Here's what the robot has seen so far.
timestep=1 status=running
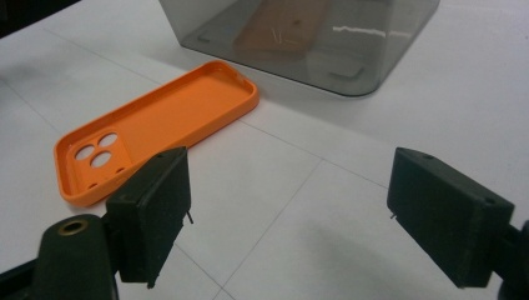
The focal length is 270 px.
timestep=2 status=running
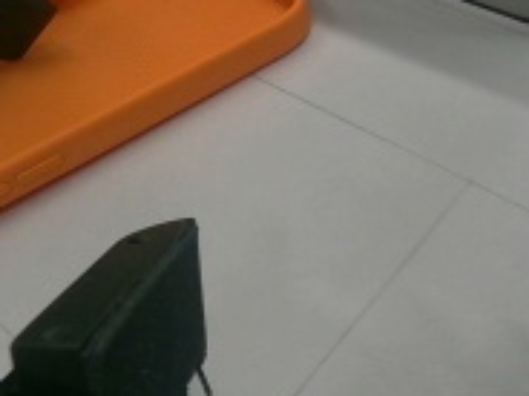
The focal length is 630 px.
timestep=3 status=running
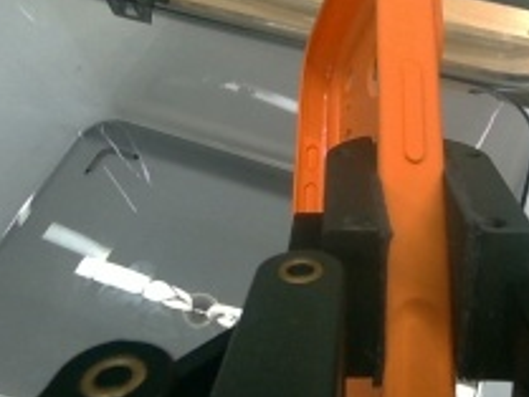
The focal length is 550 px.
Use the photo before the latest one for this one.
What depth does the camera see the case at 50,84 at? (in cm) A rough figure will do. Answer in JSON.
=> {"estimate_cm": 20}
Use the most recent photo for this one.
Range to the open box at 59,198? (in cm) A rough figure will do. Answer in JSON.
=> {"estimate_cm": 30}
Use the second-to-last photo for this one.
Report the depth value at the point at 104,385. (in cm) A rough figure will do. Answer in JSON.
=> {"estimate_cm": 7}
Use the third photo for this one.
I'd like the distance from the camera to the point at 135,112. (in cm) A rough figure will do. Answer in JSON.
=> {"estimate_cm": 32}
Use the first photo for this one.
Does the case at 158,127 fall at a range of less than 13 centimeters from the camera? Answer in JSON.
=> {"estimate": false}
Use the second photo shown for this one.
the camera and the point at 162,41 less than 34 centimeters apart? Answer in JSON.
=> {"estimate": true}
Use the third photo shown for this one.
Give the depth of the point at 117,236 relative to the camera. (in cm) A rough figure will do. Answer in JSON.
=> {"estimate_cm": 29}
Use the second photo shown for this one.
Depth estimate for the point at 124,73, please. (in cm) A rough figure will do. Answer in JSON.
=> {"estimate_cm": 20}
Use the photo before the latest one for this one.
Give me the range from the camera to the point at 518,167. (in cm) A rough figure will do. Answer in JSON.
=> {"estimate_cm": 15}
